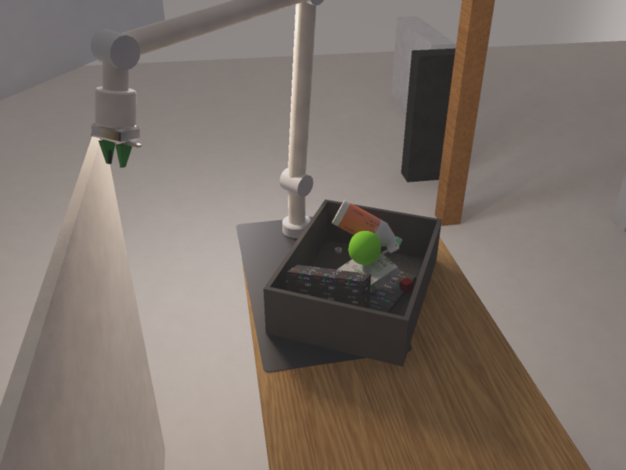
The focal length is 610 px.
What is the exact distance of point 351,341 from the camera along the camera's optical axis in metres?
1.231

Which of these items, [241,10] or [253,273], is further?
[253,273]

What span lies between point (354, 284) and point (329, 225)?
37.8 centimetres

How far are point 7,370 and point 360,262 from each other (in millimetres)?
1594

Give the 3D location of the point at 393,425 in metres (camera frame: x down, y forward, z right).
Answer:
(0.345, 1.096, 0.145)

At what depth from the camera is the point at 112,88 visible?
1083mm

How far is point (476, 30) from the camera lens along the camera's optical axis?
2599 millimetres

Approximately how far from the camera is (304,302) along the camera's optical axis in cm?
122.0

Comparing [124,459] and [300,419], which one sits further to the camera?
[124,459]

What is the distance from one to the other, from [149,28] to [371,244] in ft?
2.042

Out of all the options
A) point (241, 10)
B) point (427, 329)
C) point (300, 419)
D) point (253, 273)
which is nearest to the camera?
point (300, 419)

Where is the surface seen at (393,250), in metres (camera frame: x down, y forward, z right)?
(0.035, 1.396, 0.185)

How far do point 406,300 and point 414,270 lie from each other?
12.2 cm

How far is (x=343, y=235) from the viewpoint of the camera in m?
1.583

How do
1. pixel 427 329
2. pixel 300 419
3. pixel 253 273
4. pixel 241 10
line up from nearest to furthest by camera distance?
pixel 300 419
pixel 241 10
pixel 427 329
pixel 253 273

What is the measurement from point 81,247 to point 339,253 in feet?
2.252

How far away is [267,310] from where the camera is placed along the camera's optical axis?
1266mm

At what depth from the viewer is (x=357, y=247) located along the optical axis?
4.359 feet

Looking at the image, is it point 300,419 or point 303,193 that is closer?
point 300,419

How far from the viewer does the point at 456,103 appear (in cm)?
278.9

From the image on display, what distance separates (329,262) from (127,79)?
2.189 feet

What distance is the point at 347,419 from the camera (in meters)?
1.108

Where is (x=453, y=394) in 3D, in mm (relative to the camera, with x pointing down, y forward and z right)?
(305, 1160, 269)
